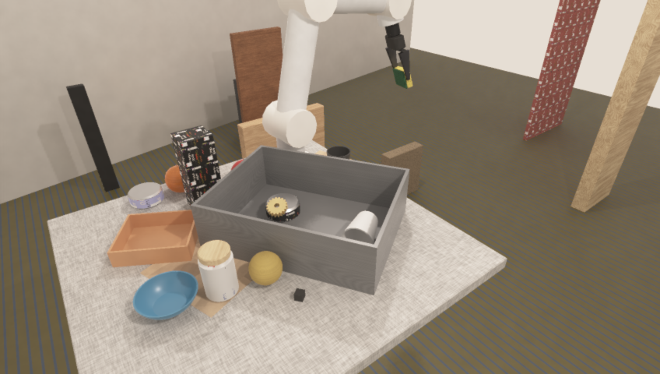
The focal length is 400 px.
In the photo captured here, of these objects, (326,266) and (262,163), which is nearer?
(326,266)

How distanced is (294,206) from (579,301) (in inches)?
65.45

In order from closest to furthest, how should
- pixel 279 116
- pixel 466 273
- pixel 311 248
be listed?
pixel 311 248 → pixel 466 273 → pixel 279 116

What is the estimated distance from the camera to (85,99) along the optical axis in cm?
248.0

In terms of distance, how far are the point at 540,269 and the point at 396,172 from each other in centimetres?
154.8

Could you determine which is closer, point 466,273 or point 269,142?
point 466,273

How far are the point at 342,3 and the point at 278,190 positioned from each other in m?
0.521

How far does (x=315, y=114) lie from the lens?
2.683 m

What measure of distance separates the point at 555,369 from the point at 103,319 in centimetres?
166.5

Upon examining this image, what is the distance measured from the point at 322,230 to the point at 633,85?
2063 mm

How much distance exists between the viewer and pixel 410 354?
5.491ft

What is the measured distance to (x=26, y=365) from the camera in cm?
165.5

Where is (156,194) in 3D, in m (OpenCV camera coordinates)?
(-0.449, 0.019, 1.029)

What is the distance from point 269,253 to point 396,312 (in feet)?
0.870

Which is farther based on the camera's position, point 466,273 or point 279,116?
point 279,116

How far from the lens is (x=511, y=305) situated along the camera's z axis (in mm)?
1883

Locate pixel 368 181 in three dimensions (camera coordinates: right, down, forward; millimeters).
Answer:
(96, -15, 990)

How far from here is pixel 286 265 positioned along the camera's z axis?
0.814m

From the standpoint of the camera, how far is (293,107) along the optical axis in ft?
3.459

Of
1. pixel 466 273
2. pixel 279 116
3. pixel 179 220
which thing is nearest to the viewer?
pixel 466 273

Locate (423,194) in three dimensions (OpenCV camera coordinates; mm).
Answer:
(641, 51, 2709)

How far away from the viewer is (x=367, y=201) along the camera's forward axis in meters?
1.022

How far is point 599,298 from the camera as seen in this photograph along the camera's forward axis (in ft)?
6.270
